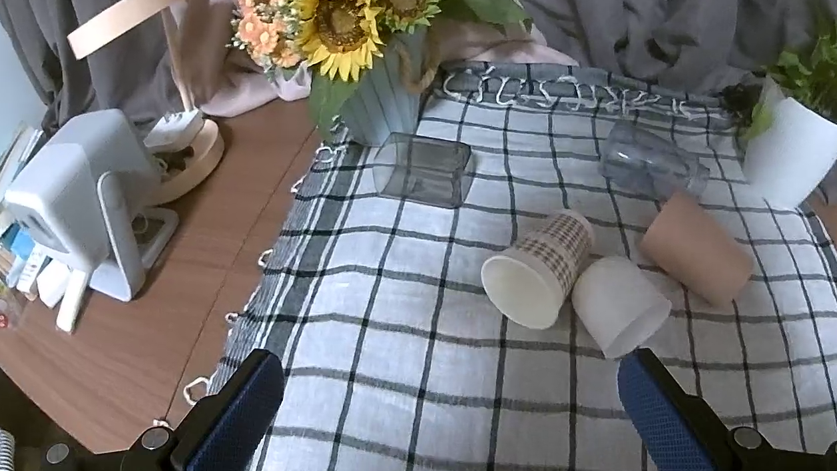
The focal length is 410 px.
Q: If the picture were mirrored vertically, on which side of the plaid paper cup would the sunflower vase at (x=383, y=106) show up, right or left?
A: left
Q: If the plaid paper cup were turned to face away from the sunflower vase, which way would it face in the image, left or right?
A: right
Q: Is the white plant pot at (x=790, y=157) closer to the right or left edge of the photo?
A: right
